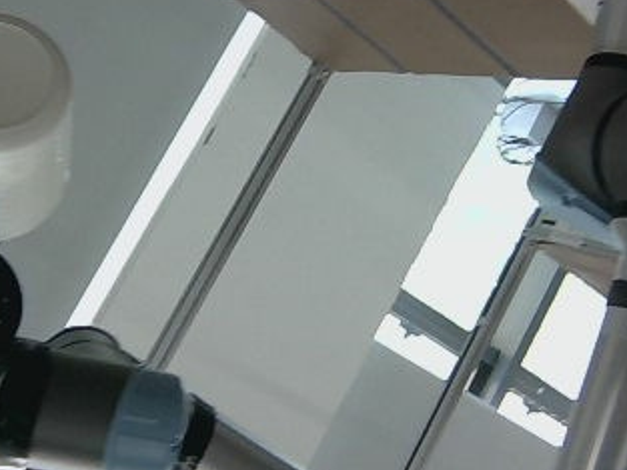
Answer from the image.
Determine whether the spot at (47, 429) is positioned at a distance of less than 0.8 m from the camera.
Yes.
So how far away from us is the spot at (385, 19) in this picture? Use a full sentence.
From the viewpoint of this photo, the spot at (385, 19) is 1.278 m away.
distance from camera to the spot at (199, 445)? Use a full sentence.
From the lens, the spot at (199, 445) is about 0.683 m away.
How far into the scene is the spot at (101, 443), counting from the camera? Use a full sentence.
The spot at (101, 443) sits 0.587 m from the camera.
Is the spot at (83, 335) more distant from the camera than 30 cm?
Yes.
